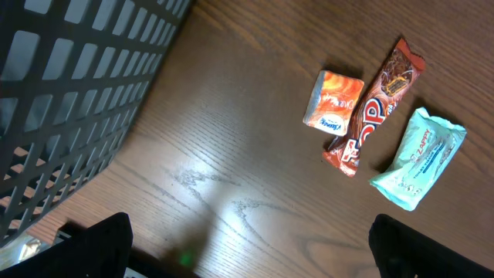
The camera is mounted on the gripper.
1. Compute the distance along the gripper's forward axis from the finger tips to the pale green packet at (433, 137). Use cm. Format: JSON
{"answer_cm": 20.7}
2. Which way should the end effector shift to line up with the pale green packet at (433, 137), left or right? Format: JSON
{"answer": "right"}
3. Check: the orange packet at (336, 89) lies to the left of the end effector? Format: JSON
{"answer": false}
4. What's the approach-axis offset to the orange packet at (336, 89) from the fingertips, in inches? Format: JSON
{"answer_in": 9.2}
